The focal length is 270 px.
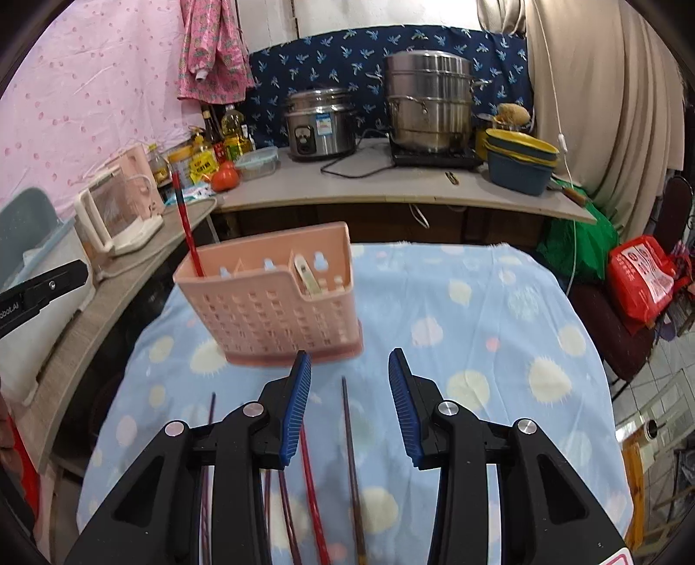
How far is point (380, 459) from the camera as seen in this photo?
0.742ft

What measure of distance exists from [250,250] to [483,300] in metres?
0.31

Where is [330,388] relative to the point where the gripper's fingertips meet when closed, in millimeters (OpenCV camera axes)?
(-23, 73, 164)

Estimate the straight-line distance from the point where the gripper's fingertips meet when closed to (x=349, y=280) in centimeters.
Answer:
14.8

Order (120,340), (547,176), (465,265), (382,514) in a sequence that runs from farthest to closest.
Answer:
(120,340)
(547,176)
(465,265)
(382,514)

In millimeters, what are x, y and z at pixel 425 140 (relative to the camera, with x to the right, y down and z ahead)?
(220, -443, 674)

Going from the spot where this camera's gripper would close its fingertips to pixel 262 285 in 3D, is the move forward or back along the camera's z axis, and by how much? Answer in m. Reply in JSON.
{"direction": "forward", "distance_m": 0.107}

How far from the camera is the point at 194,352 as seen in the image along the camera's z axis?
1.138 feet

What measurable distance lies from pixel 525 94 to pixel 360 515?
124.6cm

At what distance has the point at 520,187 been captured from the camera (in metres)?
0.58

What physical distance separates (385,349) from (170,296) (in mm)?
437

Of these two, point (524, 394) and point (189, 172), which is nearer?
point (524, 394)

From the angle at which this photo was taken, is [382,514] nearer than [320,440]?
Yes

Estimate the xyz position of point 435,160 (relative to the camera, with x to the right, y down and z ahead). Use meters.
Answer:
(0.252, -0.386, 0.696)

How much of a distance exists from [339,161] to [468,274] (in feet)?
2.15

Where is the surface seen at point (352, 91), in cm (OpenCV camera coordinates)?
(1.0, -82.5, 88.6)

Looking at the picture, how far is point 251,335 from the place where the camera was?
287 mm

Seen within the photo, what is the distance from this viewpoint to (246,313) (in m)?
0.26

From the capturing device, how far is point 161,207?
0.67 metres

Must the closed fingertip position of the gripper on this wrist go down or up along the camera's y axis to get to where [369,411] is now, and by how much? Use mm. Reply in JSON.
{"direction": "down", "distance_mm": 90}

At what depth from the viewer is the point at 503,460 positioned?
60mm

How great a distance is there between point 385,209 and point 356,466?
0.62m

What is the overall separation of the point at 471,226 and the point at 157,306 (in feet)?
3.03

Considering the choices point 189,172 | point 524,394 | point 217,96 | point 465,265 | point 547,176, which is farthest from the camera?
point 217,96

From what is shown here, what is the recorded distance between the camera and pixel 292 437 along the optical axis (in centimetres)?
7.3

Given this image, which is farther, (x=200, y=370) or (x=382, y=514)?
(x=200, y=370)

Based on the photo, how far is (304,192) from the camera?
65.5cm
